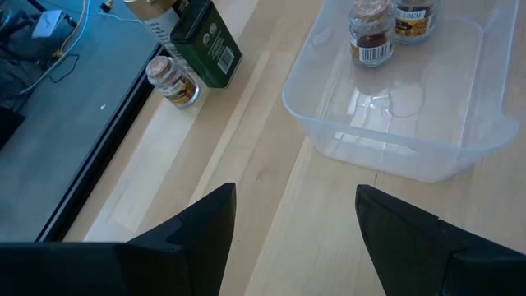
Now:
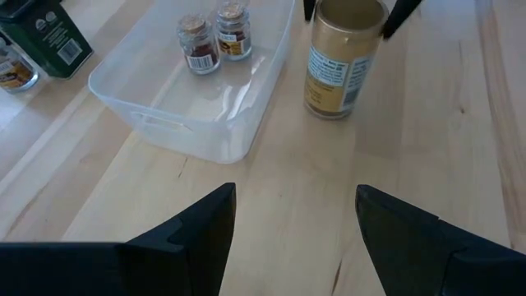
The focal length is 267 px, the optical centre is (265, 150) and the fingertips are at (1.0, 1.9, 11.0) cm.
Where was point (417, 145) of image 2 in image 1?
out of view
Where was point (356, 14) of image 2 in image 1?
out of view
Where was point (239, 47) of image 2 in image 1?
[425, 25]
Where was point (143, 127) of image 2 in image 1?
[334, 143]
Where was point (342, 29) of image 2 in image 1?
out of view
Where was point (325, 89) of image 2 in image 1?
out of view
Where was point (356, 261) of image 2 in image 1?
out of view
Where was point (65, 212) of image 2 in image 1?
[255, 231]
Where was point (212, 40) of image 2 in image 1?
[391, 22]
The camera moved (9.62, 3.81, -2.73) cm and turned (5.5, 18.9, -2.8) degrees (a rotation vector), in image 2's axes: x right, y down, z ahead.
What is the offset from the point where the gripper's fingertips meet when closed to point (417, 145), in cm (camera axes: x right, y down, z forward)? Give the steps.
Match in image 1: out of view, so can't triangulate
Depth by eye ≈ 27.8 cm
Right of the camera ≈ 16.0 cm
Down from the camera ≈ -0.6 cm
Offset = (right, down, depth) − fingertips = (16.0, -0.6, 27.8) − (1.0, 1.9, 11.0) = (15.0, -2.5, 16.8) cm
Between the fingers? no
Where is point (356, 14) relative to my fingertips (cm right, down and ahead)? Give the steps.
Match in image 1: out of view, so can't triangulate
Depth by eye ≈ 21.2 cm
Right of the camera = (x − centre x) × depth ÷ focal length = (356 − 265) × 21.2 ÷ 267 = 7.2 cm
Down from the camera = (y − centre y) × depth ÷ focal length = (14 − 150) × 21.2 ÷ 267 = -10.8 cm
Offset = (right, down, depth) − fingertips = (7.2, -10.8, 21.2) − (1.0, 1.9, 11.0) = (6.2, -12.7, 10.2) cm
Between the fingers? no
